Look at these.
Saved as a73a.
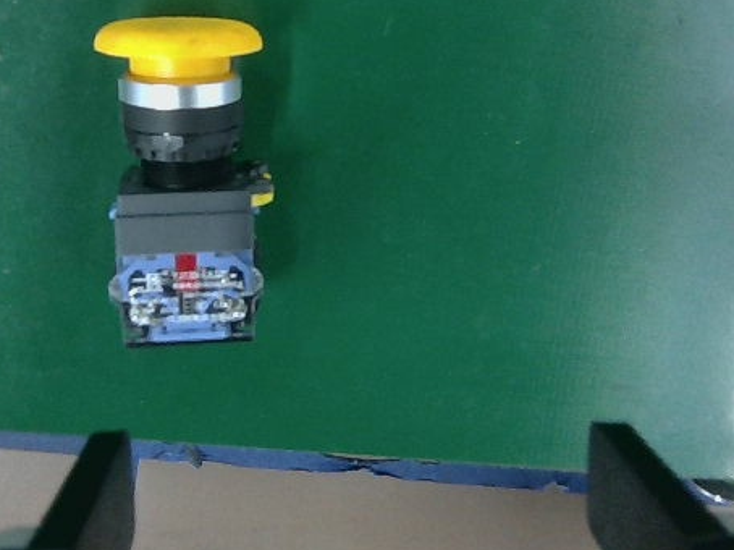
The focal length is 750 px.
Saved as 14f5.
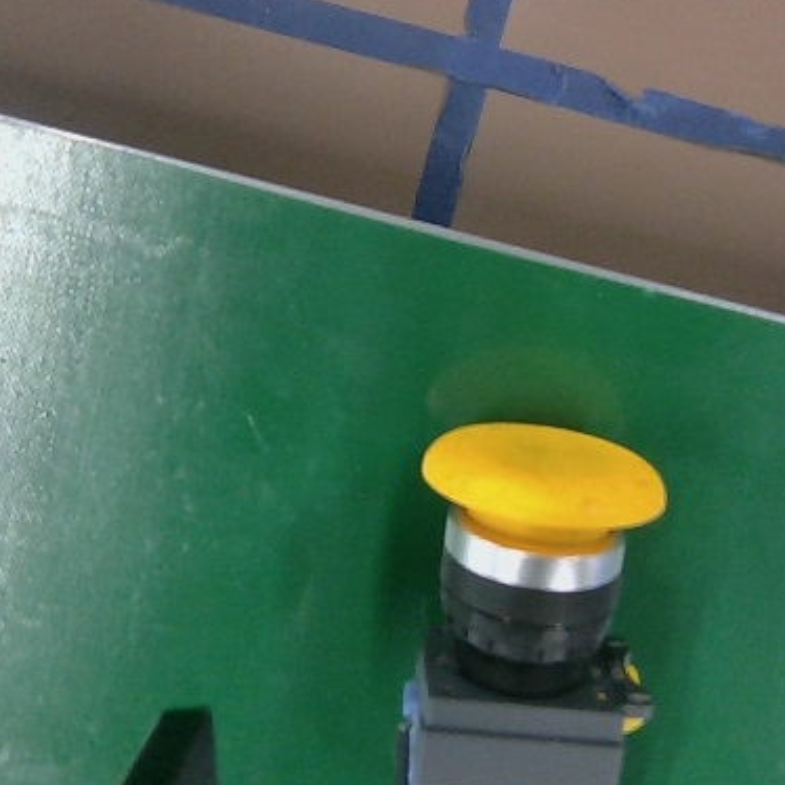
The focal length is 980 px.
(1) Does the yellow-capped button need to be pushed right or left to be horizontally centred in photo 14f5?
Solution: Left
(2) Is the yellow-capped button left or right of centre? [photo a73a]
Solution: Left
